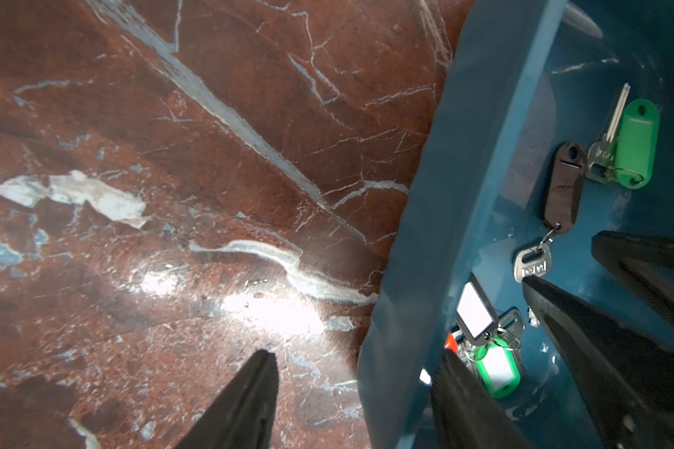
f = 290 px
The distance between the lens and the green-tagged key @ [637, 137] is 16.6 centimeters.
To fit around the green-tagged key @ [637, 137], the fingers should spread 2.2 centimeters.
